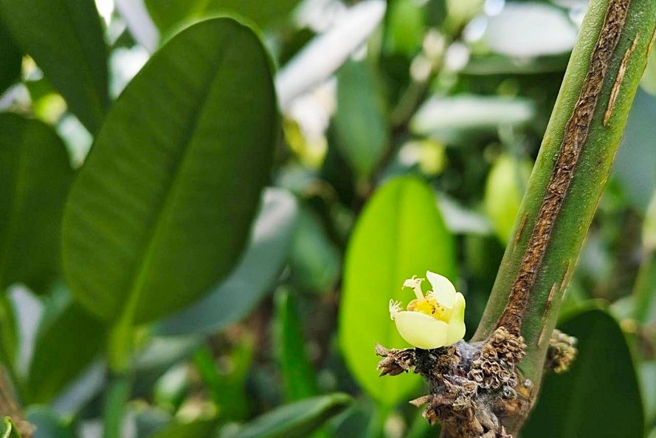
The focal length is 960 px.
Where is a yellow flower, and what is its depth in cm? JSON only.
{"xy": [431, 314], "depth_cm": 12.1}
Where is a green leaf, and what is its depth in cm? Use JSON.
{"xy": [174, 177], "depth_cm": 16.0}
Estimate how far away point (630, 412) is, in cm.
16.7
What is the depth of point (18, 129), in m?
0.16
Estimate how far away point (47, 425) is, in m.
0.18
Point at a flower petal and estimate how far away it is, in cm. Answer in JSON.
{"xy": [421, 329], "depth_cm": 11.7}
